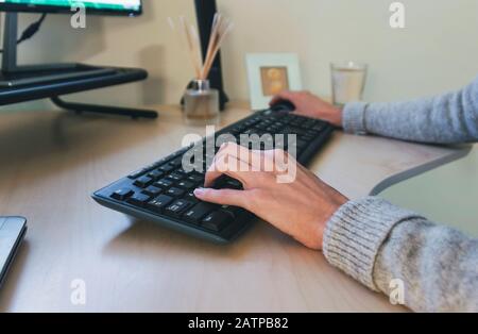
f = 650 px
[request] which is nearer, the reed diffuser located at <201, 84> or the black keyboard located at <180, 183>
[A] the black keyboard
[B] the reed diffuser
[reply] [A] the black keyboard
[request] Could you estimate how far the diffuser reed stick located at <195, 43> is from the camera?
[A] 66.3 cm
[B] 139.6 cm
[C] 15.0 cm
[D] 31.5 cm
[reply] [B] 139.6 cm
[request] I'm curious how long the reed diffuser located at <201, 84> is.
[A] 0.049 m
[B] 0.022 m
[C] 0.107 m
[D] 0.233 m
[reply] [D] 0.233 m
